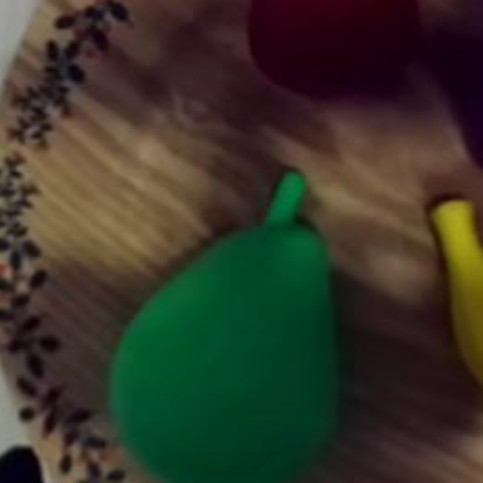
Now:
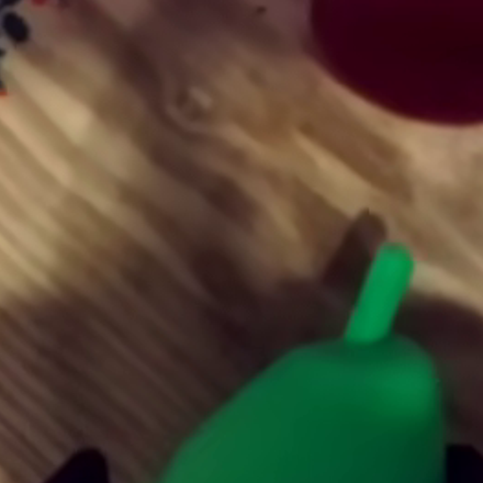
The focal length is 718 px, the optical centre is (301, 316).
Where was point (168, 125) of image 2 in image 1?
[178, 127]
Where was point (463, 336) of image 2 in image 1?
[388, 247]
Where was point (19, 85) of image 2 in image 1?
[81, 110]
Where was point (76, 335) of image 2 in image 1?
[127, 273]
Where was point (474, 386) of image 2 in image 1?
[401, 282]
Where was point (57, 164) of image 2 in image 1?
[109, 159]
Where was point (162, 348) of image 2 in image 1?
hidden
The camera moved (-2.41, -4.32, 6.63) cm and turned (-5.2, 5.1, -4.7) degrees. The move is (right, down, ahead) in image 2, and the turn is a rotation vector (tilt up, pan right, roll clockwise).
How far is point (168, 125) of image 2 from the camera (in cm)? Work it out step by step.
Match in image 1: (178, 127)
Lens distortion: too large to triangulate
Depth ≈ 13.7 cm
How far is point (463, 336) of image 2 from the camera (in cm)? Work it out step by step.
Match in image 1: (388, 247)
Lens distortion: small
Without the rotation = (388, 247) rotated by (5.2, -5.1, 4.7) degrees = (332, 186)
Parallax in y = 186 - 336 = -150 px
Pixels from centre = 186 - 316 = -130 px
Depth = (focal length · move down - pixels from centre · move ahead) / parallax = (718 · (-4.32) - (-130) · 6.63) / (-150) = (-3101.76 - (-861.9)) / (-150) = -2239.86 / (-150) = 14.9 cm
